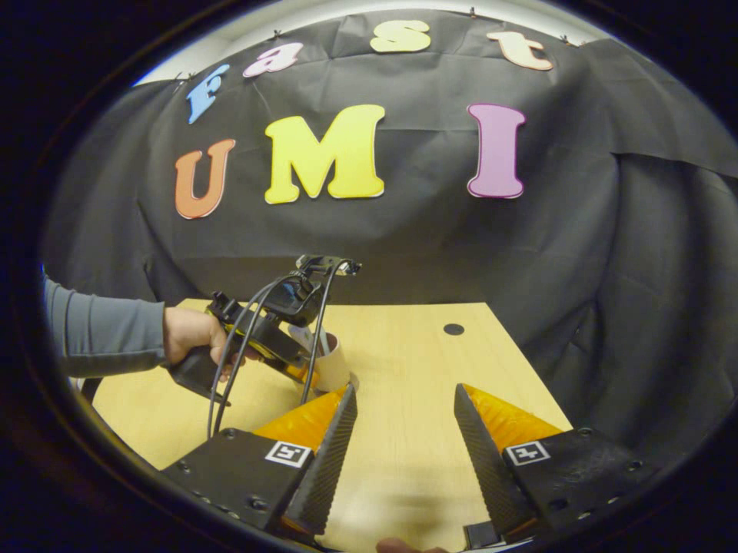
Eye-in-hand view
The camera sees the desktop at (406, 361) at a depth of 48.2cm.
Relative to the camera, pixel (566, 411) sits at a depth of 58.1cm.
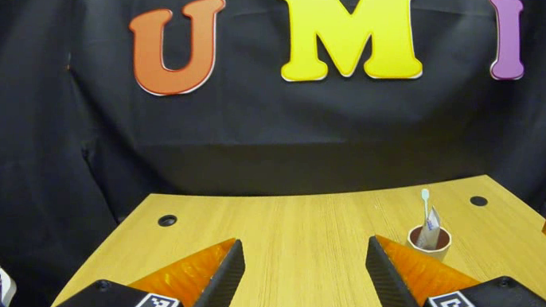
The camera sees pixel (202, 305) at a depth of 8.2cm.
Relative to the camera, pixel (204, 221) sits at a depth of 48.0cm.
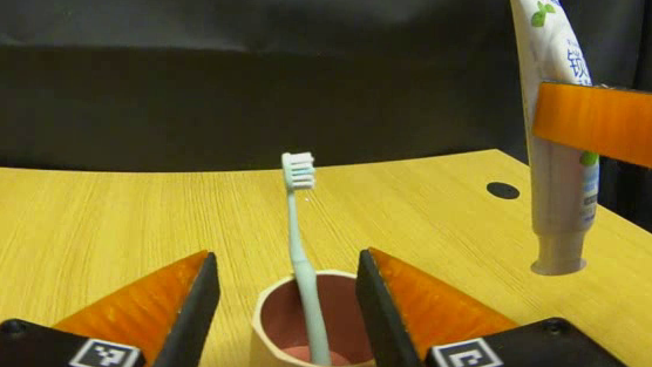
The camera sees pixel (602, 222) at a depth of 48.4cm.
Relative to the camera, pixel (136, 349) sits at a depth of 8.0cm.
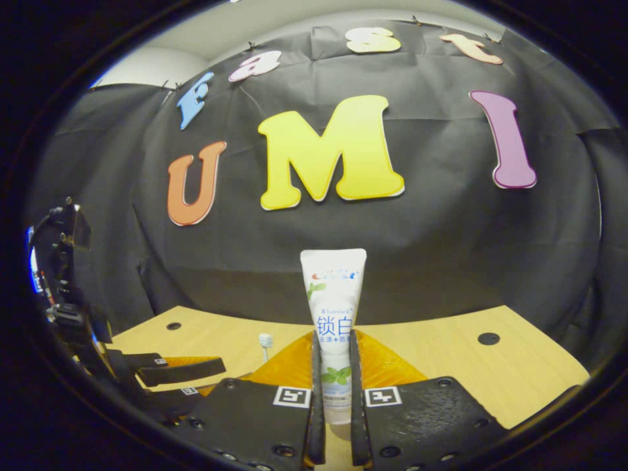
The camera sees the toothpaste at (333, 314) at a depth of 12.9cm.
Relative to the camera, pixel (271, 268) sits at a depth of 53.9cm.
